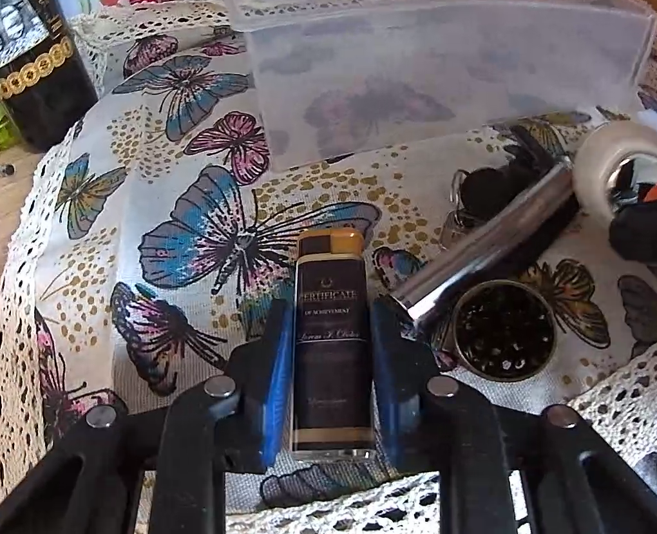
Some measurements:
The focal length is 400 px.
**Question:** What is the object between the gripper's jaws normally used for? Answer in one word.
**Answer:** Lighting

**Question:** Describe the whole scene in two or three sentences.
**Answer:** A gripper with black arms and blue pads reaches in from the bottom of the photo, with a dark lighter with an orange top between its jaws. Under it is a pale cloth printed with colourful butterflies and edged with lace. Around it are a clear plastic container, a dark bottle at the upper left, and a shiny metal tube, a round dish of dark bits and other small items on the right.

**Question:** How far does the camera sit from point (77, 252), in inches?
**Answer:** ~5.6 inches

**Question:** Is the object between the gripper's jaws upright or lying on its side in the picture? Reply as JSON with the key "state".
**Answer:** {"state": "upright"}

**Question:** What's the distance to the dark lighter at (333, 343) from the camera position, in inches?
**Answer:** ~4.4 inches

**Question:** Under 1.4 inches from the camera, point (550, 408)? True or false?
**Answer:** false

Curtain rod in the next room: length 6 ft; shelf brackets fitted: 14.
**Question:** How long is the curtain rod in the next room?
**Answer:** The curtain rod in the next room is 6 ft long.

